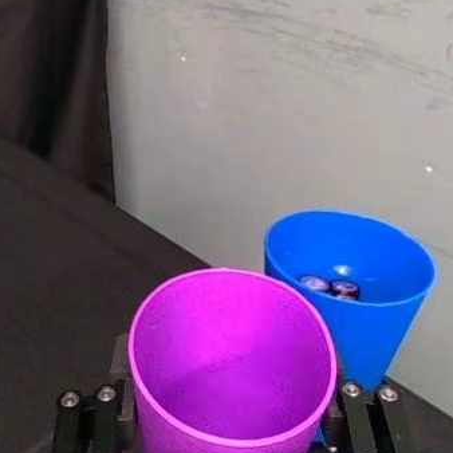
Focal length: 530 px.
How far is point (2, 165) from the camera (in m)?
0.626
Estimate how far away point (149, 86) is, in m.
0.906
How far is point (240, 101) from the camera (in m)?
0.760
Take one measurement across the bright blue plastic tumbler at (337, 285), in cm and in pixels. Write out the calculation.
True span ≈ 5.8 cm
Endpoints: (264, 247), (409, 323)
Span in the image = √((409 - 264)² + (323 - 247)²) = 164 px
